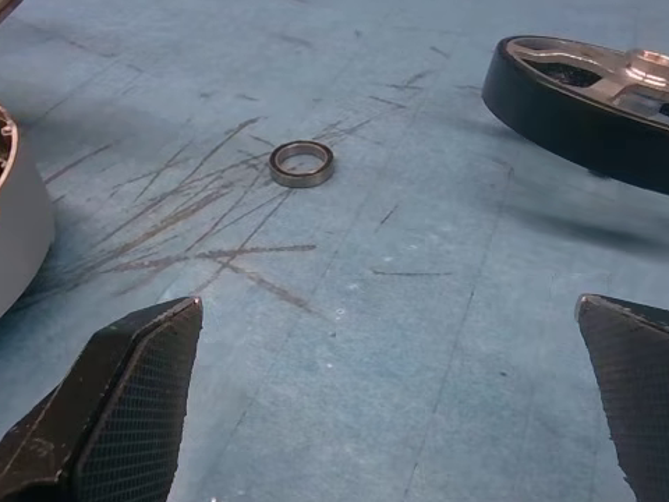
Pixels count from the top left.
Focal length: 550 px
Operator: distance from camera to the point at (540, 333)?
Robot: Looks like 13.4 centimetres.
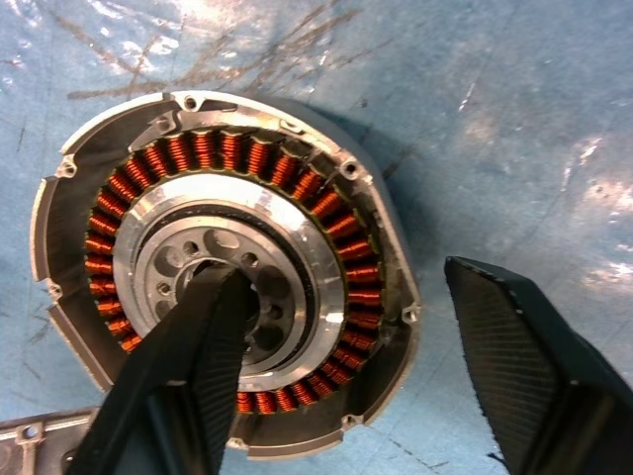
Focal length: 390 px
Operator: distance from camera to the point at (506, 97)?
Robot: Looks like 9.2 centimetres.
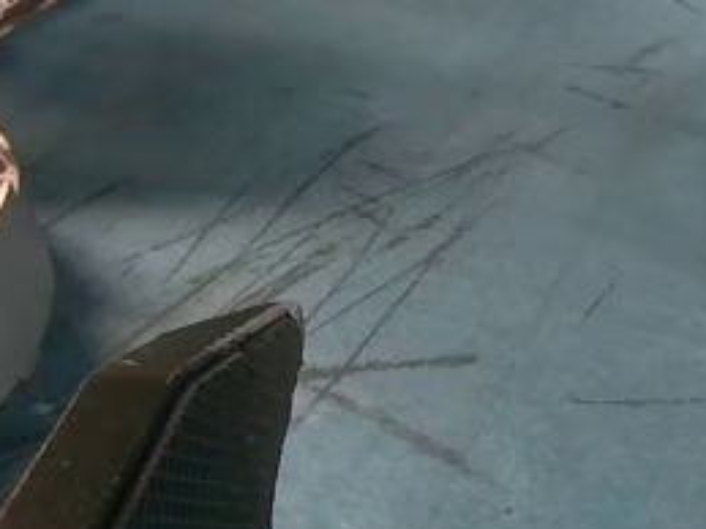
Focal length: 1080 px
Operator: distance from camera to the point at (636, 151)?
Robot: Looks like 20.9 centimetres.
